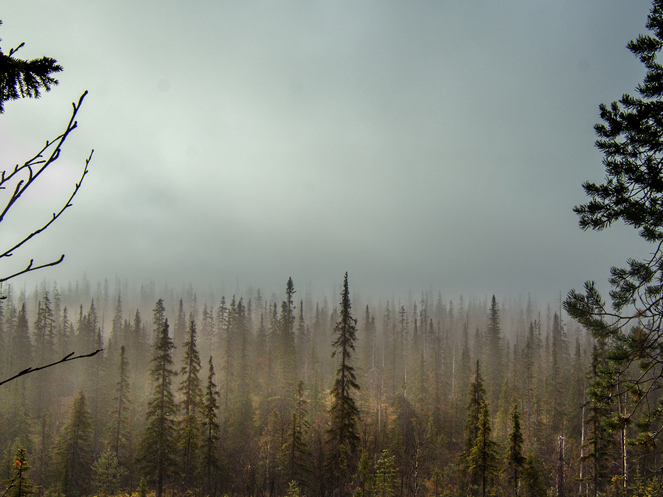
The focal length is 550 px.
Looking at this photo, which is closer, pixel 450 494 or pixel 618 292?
pixel 618 292

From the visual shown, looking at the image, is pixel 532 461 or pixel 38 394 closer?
pixel 532 461

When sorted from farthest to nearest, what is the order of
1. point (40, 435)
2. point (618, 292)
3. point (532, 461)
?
point (40, 435) > point (532, 461) > point (618, 292)

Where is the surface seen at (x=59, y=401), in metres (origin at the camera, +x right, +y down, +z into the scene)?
(-34.79, 20.08, 81.38)

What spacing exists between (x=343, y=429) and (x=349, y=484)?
23.6ft

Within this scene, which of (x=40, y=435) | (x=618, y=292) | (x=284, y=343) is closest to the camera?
(x=618, y=292)

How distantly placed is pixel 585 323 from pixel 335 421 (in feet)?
103

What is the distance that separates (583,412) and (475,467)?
27.0 metres

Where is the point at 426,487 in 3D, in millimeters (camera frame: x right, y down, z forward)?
(7708, 18729, 43322)

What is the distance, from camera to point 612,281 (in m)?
8.06

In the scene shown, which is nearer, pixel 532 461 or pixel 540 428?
pixel 532 461

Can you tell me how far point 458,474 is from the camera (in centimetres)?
4085

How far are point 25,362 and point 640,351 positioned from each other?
94515mm

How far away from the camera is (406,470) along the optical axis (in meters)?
46.9

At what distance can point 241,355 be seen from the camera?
76.8 meters

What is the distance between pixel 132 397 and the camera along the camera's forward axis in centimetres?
7644

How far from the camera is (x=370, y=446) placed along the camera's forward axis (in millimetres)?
48589

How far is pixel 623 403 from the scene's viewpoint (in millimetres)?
9351

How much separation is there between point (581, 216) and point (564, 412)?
52619mm

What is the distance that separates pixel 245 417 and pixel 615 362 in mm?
54760

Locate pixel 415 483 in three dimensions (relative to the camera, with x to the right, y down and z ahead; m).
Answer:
(5.79, 15.53, 36.64)

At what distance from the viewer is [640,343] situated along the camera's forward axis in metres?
7.54

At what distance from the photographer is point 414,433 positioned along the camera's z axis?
56.5m
